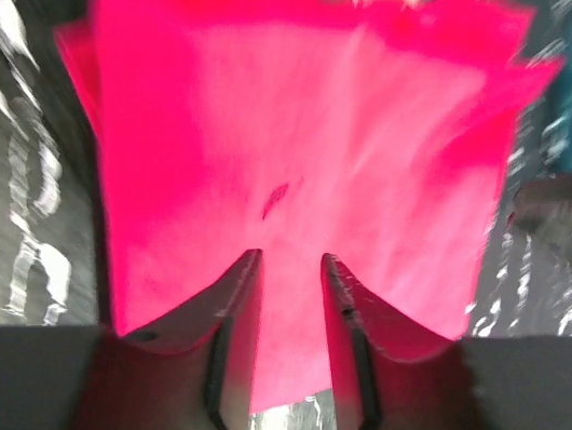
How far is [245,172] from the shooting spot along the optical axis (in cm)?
19.2

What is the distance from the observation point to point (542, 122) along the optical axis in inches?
12.57

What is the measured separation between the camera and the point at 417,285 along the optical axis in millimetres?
260

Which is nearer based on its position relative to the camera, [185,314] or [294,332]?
[185,314]

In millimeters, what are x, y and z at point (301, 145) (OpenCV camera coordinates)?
(8, -33, 201)

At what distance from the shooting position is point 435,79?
0.221 meters

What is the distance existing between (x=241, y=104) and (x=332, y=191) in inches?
2.58

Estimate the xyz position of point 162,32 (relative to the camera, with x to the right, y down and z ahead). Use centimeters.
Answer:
(-4.8, -7.0, 16.1)

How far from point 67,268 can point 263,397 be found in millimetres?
117

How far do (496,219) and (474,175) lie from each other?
0.092m

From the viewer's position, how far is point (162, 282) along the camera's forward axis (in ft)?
0.619

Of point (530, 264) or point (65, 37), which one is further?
point (530, 264)

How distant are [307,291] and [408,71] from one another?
0.411 ft

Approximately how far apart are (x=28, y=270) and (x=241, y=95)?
0.383 feet

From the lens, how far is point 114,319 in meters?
0.203

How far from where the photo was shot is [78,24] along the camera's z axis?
0.160 meters

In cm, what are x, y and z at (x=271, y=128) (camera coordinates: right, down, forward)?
(-0.7, -4.0, 19.2)

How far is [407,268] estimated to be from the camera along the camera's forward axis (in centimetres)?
25.3

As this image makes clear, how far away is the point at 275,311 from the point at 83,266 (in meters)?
0.092

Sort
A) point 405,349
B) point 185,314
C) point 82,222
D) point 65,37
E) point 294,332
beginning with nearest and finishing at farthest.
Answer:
1. point 405,349
2. point 185,314
3. point 65,37
4. point 82,222
5. point 294,332

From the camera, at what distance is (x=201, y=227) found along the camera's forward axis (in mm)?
189

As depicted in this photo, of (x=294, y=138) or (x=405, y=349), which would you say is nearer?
(x=405, y=349)

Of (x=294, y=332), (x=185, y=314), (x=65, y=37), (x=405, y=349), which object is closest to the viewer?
(x=405, y=349)
